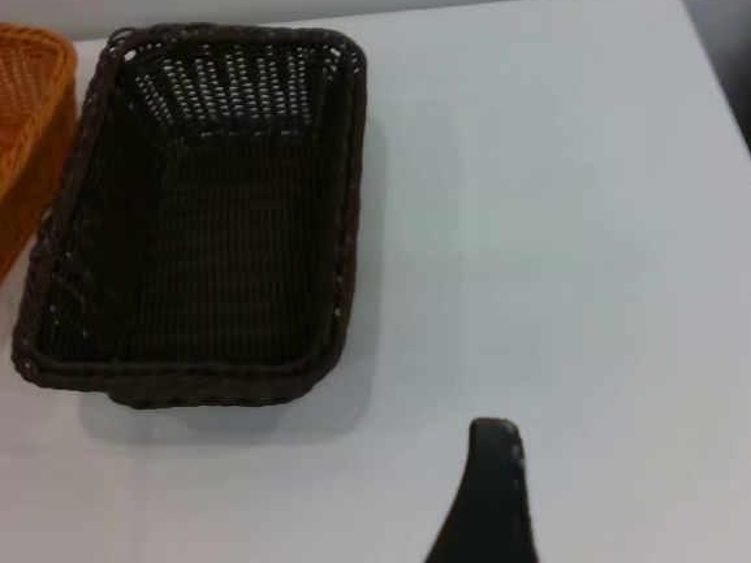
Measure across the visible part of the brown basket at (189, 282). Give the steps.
Real size ≈ 20.7 cm
Opposite edges: (52, 207), (357, 226)
Size in the image = √((357 - 52)² + (226 - 207)²) = 306 px
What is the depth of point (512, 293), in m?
0.58
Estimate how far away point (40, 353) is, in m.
0.48
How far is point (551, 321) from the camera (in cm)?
56.7
